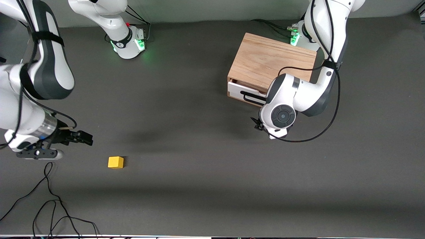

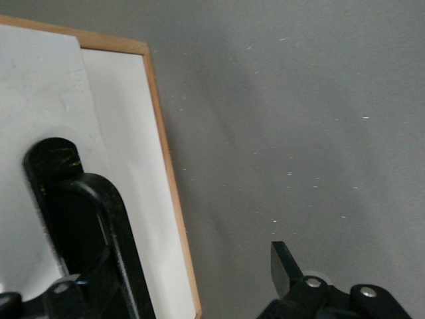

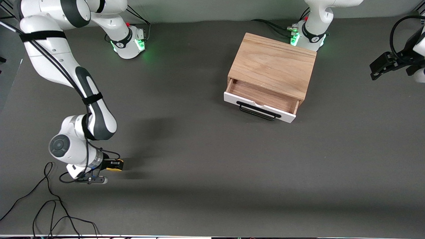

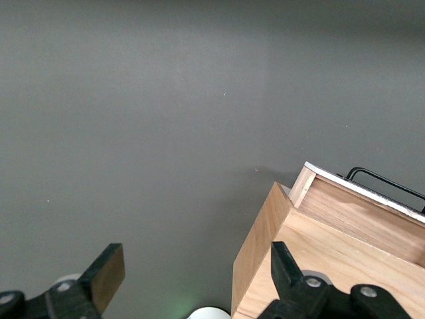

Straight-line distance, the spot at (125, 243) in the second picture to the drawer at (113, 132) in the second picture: 10.8cm.
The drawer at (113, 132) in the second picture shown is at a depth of 21.3cm.
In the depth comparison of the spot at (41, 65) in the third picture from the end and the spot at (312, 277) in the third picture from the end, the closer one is the spot at (312, 277) in the third picture from the end.
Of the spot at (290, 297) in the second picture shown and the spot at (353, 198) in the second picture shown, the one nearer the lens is the spot at (290, 297) in the second picture shown.
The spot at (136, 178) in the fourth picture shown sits 69.2cm from the camera.
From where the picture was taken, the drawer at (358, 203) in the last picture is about 48.6cm away.
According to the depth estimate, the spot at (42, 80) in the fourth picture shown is 67.1cm from the camera.
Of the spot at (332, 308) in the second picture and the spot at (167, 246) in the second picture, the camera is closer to the spot at (332, 308) in the second picture.
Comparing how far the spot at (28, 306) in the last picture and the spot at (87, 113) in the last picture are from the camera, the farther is the spot at (87, 113) in the last picture.
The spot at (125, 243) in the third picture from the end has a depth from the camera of 13.7cm.
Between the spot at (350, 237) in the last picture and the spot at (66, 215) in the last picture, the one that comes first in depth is the spot at (350, 237) in the last picture.
